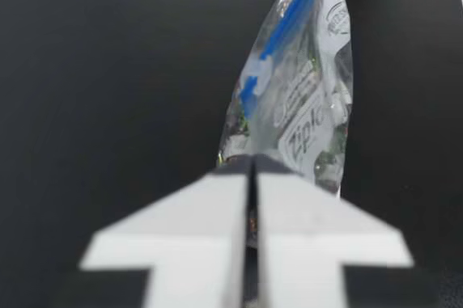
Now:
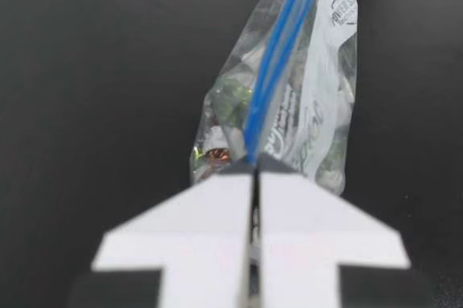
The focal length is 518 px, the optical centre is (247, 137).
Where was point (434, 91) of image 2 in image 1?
[427, 89]
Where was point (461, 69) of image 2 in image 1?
[452, 67]
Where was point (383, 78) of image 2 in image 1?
[379, 79]
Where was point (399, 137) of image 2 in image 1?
[395, 132]
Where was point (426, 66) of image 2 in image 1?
[420, 66]
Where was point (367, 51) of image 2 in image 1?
[364, 55]
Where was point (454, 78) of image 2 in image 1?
[446, 75]
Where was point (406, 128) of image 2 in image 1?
[402, 124]
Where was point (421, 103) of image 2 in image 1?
[415, 100]
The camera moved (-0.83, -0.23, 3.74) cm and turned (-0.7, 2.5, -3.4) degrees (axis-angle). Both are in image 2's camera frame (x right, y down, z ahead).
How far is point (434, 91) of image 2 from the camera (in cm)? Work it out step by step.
Match in image 1: (427, 89)
Lens distortion: small
Corrected for the turn = (427, 89) rotated by (0.7, -2.5, 3.4) degrees = (405, 93)
Parallax in x = 405 - 434 = -29 px
Pixels from centre = 405 - 247 = 158 px
Depth = (focal length * move right - pixels from centre * move ahead) / parallax = (518 * (-0.83) - 158 * 3.74) / (-29) = (-429.94 - 590.92) / (-29) = -1020.86 / (-29) = 35.2 cm
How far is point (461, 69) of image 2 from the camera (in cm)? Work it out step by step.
Match in image 1: (452, 67)
Lens distortion: small
Corrected for the turn = (452, 67) rotated by (0.7, -2.5, 3.4) degrees = (430, 73)
Parallax in x = 430 - 461 = -31 px
Pixels from centre = 430 - 247 = 183 px
Depth = (focal length * move right - pixels from centre * move ahead) / parallax = (518 * (-0.83) - 183 * 3.74) / (-31) = (-429.94 - 684.42) / (-31) = -1114.36 / (-31) = 35.9 cm
